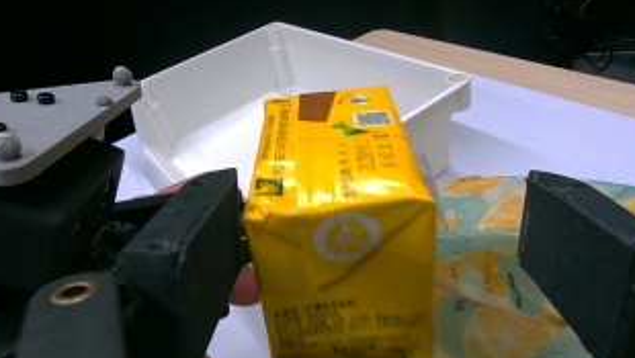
Point (515, 285) is how far from the carton at (345, 232)?
The real-world distance between the carton at (345, 232) and point (515, 285) is approximately 0.166 meters.

The cloth at (525, 334) is how far from point (578, 256)?
The real-world distance between point (578, 256) and the cloth at (525, 334) is approximately 0.162 meters.

Point (367, 266) is how far from point (529, 17)?
The real-world distance between point (529, 17) and point (367, 266) is approximately 1.704 meters.

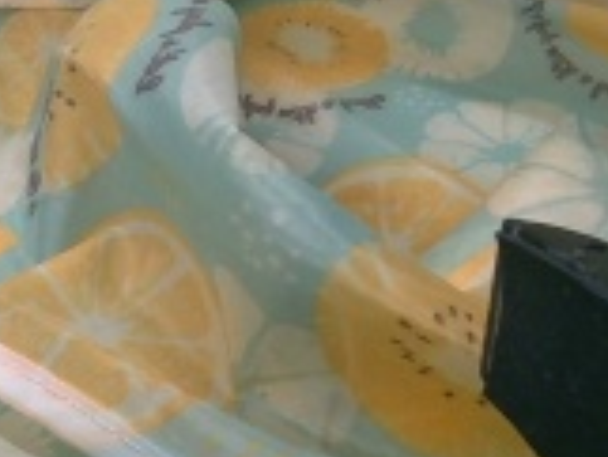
The bag at (326, 103) is how far from point (81, 186)?
The real-world distance between point (81, 186) and the bag at (326, 103) is approximately 0.097 meters.

Point (160, 164) is how far from point (549, 43)?
The real-world distance between point (549, 43) and point (160, 164) is approximately 0.133 meters.

Point (5, 190) is how far from point (356, 164)?
The real-world distance between point (356, 164) and point (5, 190) is approximately 0.085 meters.

